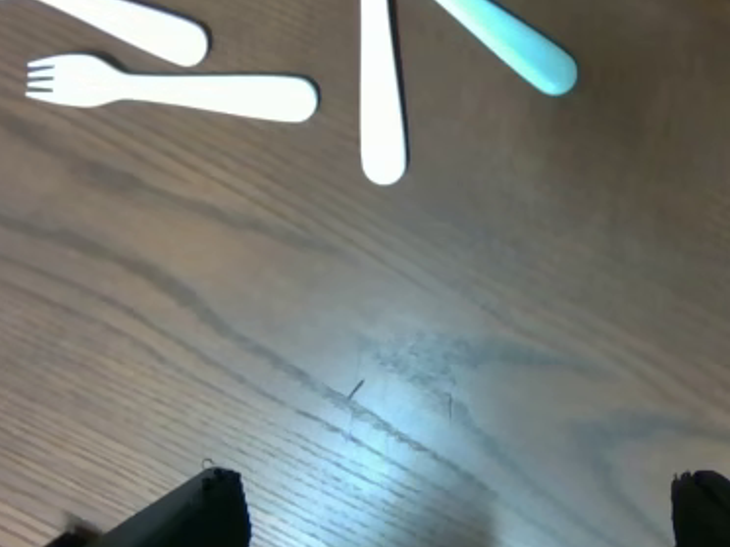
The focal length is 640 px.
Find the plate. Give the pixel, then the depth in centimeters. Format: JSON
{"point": null, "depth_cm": null}
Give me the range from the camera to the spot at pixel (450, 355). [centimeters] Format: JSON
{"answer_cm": 32.5}
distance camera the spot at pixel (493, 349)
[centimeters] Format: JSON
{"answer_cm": 32.0}
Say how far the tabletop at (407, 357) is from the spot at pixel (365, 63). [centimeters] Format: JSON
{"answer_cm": 15.1}
